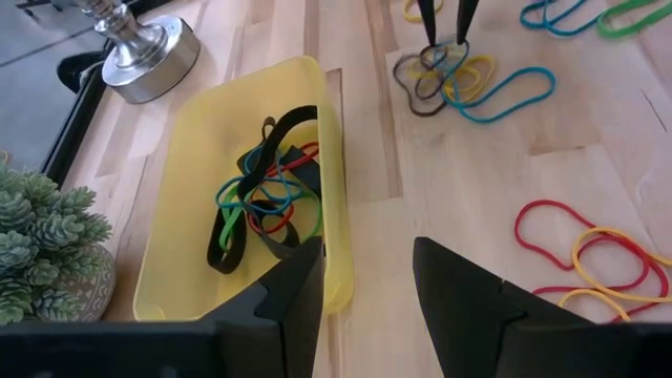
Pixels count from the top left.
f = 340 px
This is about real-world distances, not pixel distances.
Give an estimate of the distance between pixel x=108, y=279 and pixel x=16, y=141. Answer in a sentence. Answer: In the real scene, pixel x=108, y=279 and pixel x=16, y=141 are separated by 291.1 cm, point to point.
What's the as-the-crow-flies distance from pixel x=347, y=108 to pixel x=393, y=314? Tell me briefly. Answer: The distance separating pixel x=347, y=108 and pixel x=393, y=314 is roughly 18.2 cm.
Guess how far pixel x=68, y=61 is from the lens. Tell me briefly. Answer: Looking through the camera, pixel x=68, y=61 is about 49.2 cm away.
